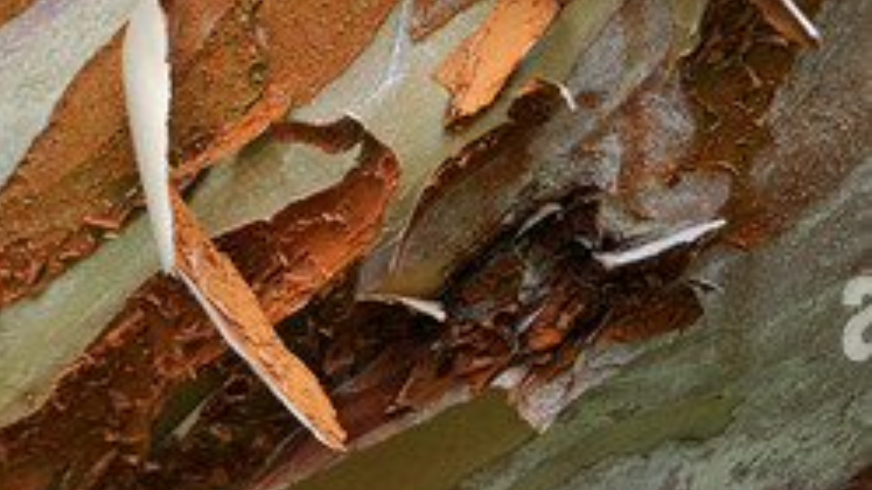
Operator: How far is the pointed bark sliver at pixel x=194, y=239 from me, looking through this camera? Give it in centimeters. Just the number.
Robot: 51.3
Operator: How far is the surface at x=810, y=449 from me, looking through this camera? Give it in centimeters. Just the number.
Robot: 54.6
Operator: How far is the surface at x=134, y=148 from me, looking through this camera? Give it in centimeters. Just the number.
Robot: 52.0
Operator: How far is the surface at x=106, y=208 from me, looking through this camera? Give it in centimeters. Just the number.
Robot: 52.6
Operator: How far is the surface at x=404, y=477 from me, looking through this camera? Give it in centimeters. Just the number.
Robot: 53.4
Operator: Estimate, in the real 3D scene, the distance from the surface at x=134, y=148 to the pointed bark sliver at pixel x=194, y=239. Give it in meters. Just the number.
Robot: 0.024
